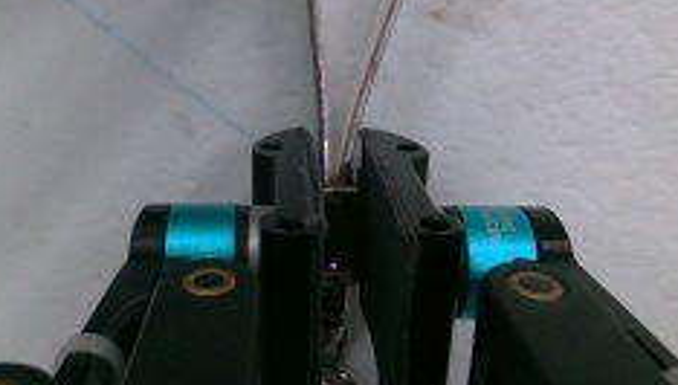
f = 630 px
the white strap at pixel (x=375, y=24) camera depth ... 4.4in.
the point at (x=496, y=82) depth estimate ... 4.4in.
straight-line distance the point at (x=664, y=178) to the white strap at pixel (x=375, y=24) ... 2.2in.
the point at (x=265, y=111) z-depth ... 4.4in.
